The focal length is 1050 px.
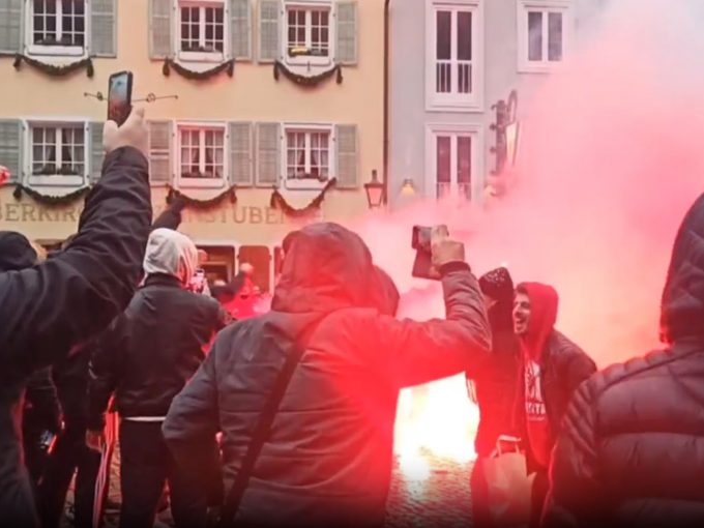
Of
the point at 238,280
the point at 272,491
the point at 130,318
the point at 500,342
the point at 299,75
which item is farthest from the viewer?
the point at 299,75

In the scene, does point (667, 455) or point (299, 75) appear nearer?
point (667, 455)

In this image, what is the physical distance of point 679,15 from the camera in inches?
314

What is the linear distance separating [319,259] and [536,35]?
18.5 feet

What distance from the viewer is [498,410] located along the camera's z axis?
187 inches

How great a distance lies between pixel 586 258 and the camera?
8.35m

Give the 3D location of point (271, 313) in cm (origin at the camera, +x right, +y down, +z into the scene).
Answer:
(-19, 12, 254)

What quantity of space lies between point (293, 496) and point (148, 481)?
1620 millimetres

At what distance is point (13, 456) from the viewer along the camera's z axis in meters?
1.89

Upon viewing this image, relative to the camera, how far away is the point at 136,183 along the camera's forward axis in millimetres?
1995

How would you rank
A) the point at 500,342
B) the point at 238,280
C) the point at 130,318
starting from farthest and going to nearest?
1. the point at 238,280
2. the point at 500,342
3. the point at 130,318

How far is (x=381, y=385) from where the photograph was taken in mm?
2478

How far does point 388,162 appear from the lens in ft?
26.4

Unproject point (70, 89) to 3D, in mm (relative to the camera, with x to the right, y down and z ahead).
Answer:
(-1880, -1168, 7105)

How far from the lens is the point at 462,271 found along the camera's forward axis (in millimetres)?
2685

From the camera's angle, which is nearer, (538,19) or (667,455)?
(667,455)

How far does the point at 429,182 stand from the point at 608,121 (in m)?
1.59

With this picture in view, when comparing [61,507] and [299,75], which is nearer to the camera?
[61,507]

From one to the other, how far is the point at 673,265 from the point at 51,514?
125 inches

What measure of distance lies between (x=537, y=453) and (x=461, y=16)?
4.89 meters

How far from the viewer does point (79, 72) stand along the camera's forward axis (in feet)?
23.3

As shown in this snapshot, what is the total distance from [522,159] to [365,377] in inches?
246

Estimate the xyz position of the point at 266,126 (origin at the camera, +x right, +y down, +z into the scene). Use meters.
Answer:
(-0.58, -0.94, 7.21)
